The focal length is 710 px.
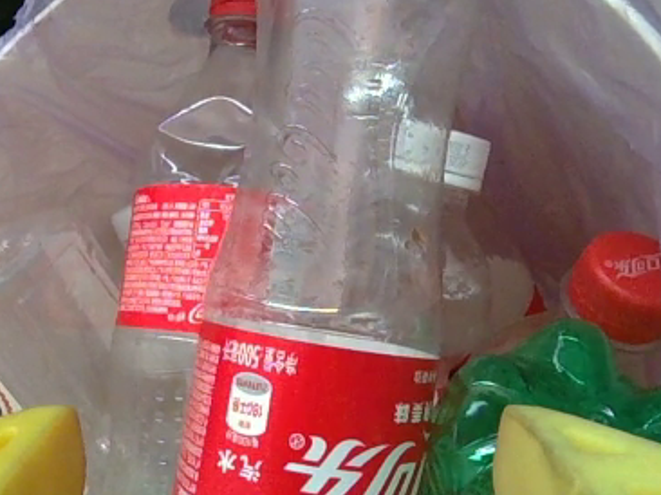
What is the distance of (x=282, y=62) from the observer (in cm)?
18.6

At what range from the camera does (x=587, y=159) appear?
0.228 m

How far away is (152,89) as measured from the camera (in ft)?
0.950

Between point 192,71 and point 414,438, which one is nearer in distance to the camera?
point 414,438

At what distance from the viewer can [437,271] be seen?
0.624 feet

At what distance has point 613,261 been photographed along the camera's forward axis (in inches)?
8.27

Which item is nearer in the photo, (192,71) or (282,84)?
(282,84)

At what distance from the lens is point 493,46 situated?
0.723 ft

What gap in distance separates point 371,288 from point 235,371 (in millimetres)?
38

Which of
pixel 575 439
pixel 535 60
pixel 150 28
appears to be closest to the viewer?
pixel 575 439

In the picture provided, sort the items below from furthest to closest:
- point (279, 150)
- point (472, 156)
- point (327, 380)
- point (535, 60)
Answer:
1. point (472, 156)
2. point (535, 60)
3. point (279, 150)
4. point (327, 380)

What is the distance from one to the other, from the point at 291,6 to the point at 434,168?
0.191ft

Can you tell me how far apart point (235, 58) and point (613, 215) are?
14.0 cm

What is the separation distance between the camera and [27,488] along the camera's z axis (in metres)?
0.076

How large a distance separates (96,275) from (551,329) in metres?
0.157

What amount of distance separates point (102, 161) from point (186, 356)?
124 mm

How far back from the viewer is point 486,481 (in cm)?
16.5

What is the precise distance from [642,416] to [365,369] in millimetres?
63

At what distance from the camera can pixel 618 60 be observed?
6.97 inches

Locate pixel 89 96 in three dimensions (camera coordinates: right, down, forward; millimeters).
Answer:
(-98, -61, 279)

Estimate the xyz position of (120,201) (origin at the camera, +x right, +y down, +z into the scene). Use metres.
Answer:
(-0.094, -0.021, 0.312)

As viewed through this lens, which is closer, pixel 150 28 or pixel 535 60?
pixel 535 60

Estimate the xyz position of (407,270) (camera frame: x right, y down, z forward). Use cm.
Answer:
(1.9, 0.5, 18.0)
